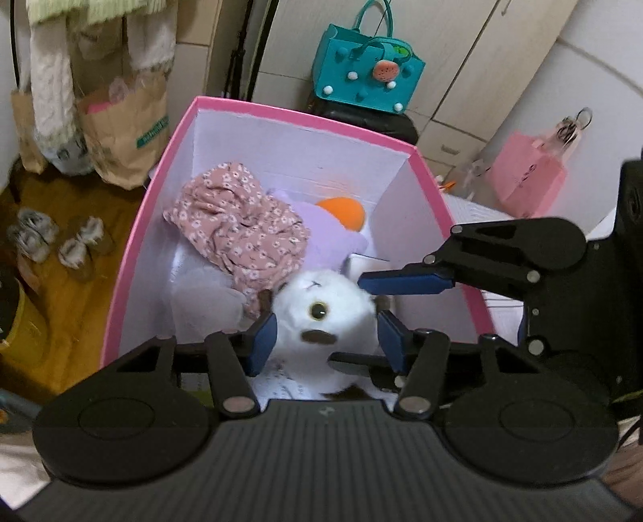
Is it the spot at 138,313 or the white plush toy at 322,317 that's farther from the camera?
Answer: white plush toy at 322,317
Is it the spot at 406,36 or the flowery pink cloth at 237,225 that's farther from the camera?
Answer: spot at 406,36
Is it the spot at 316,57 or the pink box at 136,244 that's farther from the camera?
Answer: spot at 316,57
